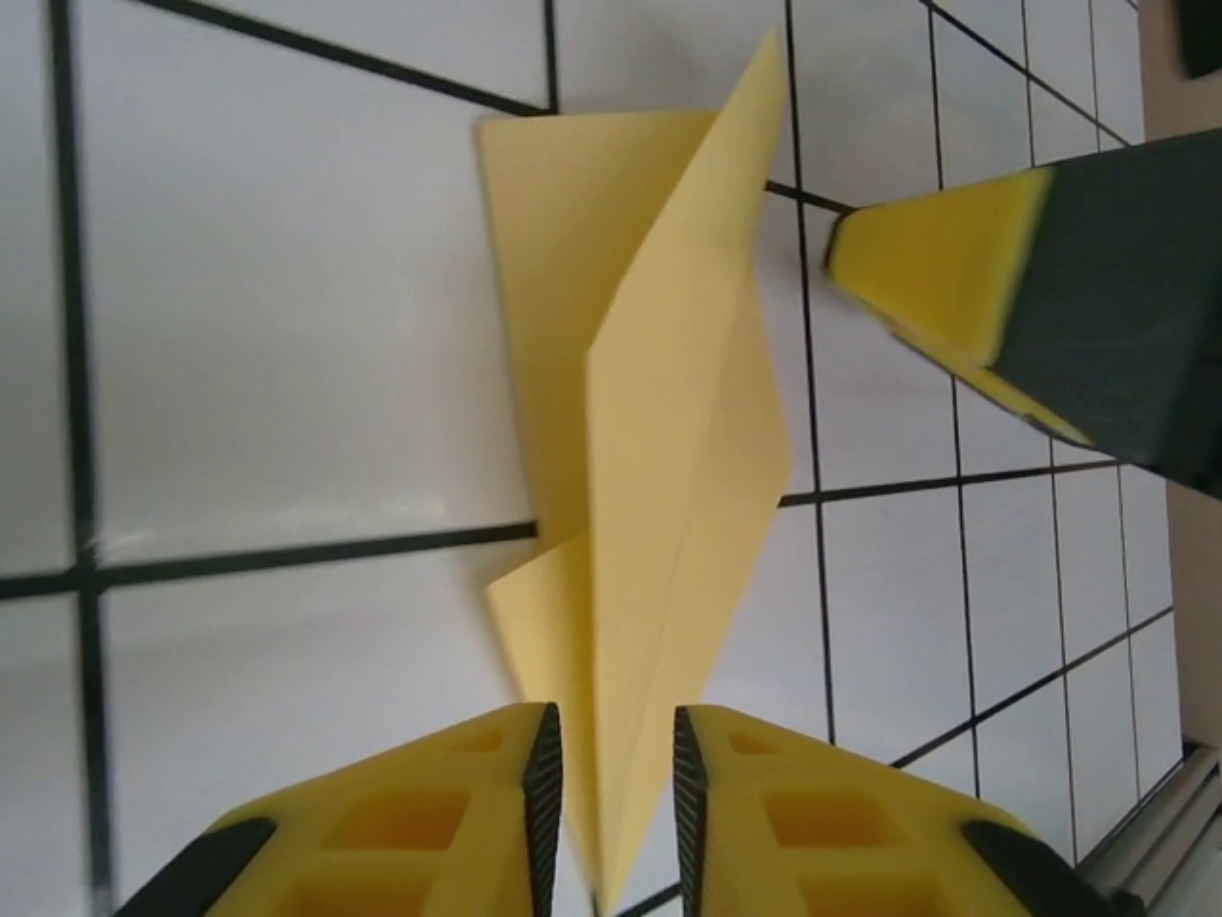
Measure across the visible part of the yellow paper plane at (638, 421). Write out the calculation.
True size ≈ 18.6 cm
Edge pixels: (632, 112), (647, 830)
Size in the image = √((647 - 632)² + (830 - 112)²) = 718 px
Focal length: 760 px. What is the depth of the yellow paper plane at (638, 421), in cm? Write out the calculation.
Depth = focal length · true size / size in the image = 760 · 18.6 / 718 = 19.7 cm
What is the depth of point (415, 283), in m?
0.161
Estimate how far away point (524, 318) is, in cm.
17.8
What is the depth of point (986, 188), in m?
0.135
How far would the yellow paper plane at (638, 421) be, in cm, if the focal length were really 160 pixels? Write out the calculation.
Depth = focal length · true size / size in the image = 160 · 18.6 / 718 = 4.1 cm
